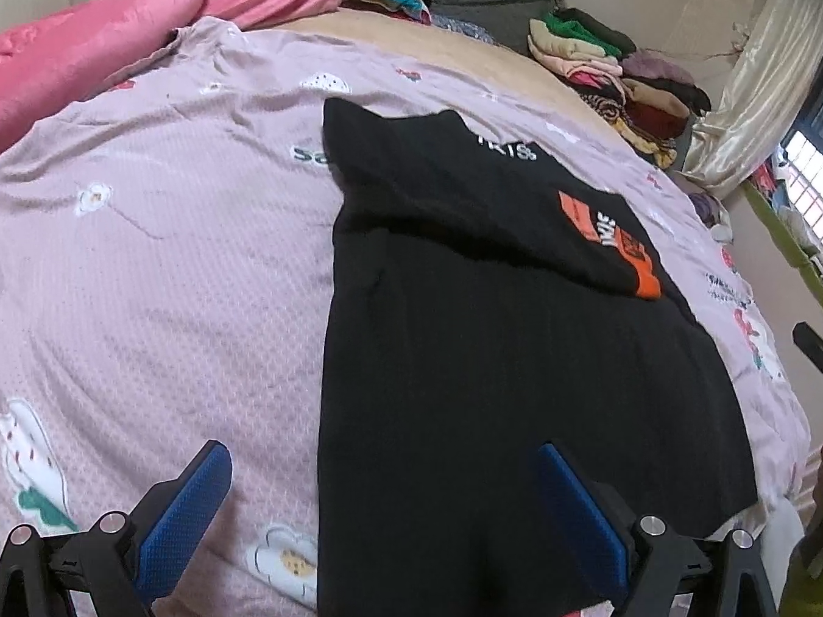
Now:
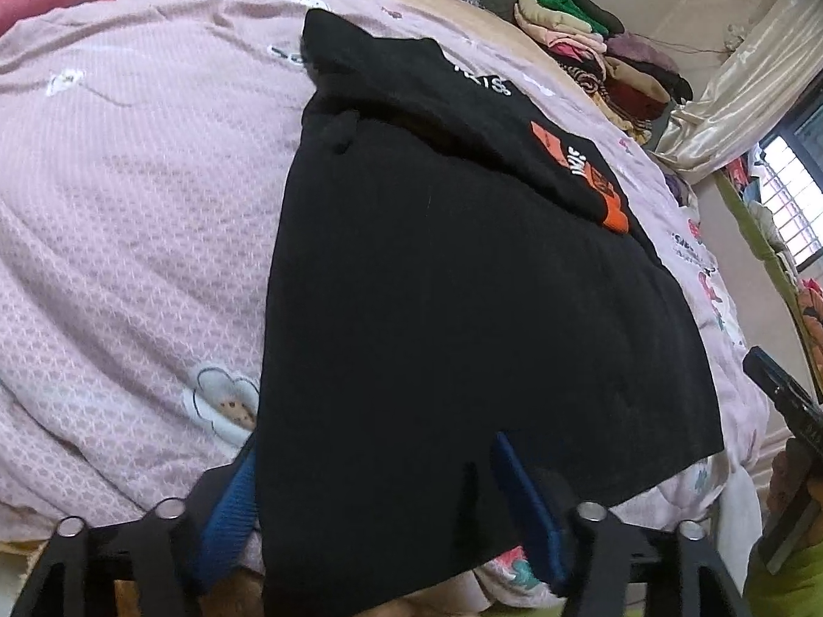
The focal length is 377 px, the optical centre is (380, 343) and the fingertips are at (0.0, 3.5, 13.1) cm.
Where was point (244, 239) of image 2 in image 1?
[291, 404]
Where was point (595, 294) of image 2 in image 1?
[626, 387]
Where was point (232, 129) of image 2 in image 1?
[266, 267]
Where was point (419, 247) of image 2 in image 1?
[454, 392]
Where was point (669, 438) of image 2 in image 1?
[697, 507]
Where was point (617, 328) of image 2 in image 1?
[647, 417]
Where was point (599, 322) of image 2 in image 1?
[628, 418]
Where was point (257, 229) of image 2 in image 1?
[302, 393]
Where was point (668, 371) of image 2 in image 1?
[698, 440]
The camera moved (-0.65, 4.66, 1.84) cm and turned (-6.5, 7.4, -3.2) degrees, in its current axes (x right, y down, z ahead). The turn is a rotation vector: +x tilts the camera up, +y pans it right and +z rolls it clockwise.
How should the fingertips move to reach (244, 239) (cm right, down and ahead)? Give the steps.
In image 1: (291, 404)
Lens distortion: too large to triangulate
Estimated depth ≈ 13.7 cm
Right of the camera ≈ -5.3 cm
Down from the camera ≈ -4.1 cm
Offset = (right, down, depth) - fingertips = (-5.3, -4.1, 13.7) - (0.0, 3.5, 13.1) = (-5.3, -7.6, 0.6) cm
If I closed now, would that point be between the fingertips? no
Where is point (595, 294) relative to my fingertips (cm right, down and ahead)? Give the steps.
In image 1: (626, 387)
Lens distortion: too large to triangulate
Estimated depth ≈ 22.7 cm
Right of the camera ≈ 14.8 cm
Down from the camera ≈ -3.4 cm
Offset = (right, down, depth) - fingertips = (14.8, -3.4, 22.7) - (0.0, 3.5, 13.1) = (14.8, -6.9, 9.6) cm
If I closed now, would that point be between the fingertips? no
